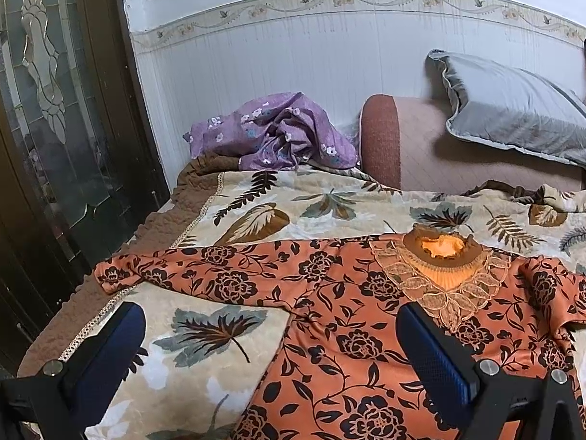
1. I'd like to know the width of the purple cloth seen at column 276, row 132. In cm, please.
20.0 cm
2. What depth does the camera see the purple cloth seen at column 276, row 132 at? In cm, please.
74.7 cm
3. At what distance from the camera does the grey pillow seen at column 501, row 106 appear? In cm, please.
50.0 cm
